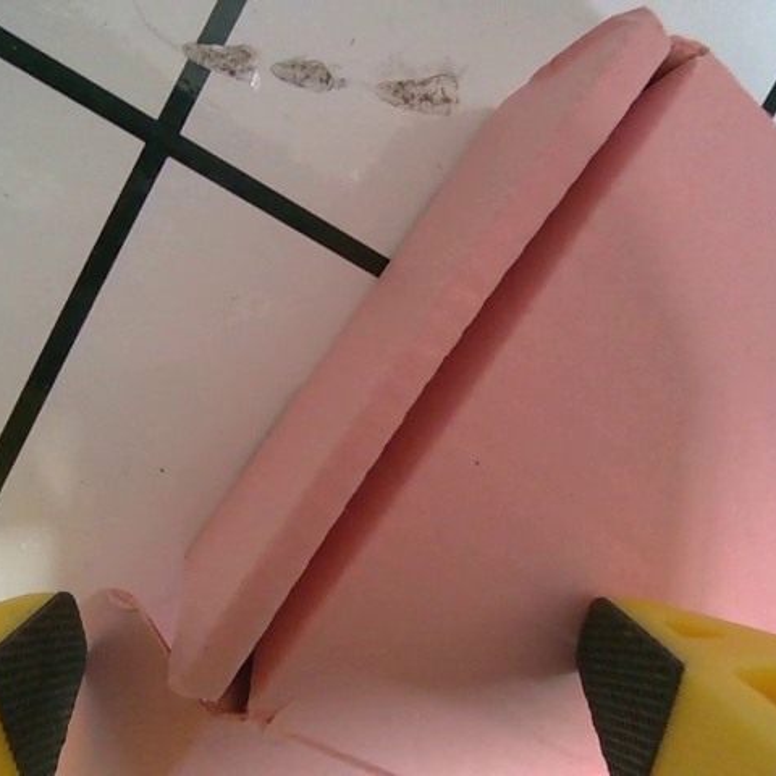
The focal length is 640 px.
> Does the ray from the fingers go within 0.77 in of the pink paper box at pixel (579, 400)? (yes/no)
no
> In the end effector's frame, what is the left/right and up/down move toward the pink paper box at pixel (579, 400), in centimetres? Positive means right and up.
(3.5, 3.1)
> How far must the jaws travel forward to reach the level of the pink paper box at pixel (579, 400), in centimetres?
1.2
